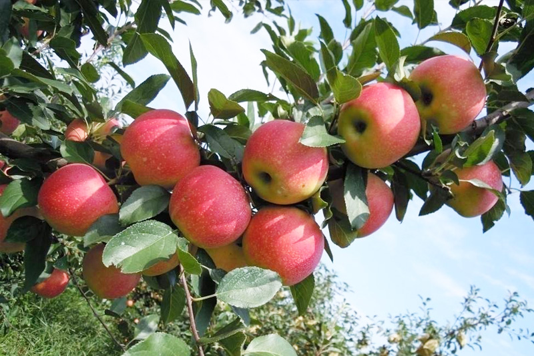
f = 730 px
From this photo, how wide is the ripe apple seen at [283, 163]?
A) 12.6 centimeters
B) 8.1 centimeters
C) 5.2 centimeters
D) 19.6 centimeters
B
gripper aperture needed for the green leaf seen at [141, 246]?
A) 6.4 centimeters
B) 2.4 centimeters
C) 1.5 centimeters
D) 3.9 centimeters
D
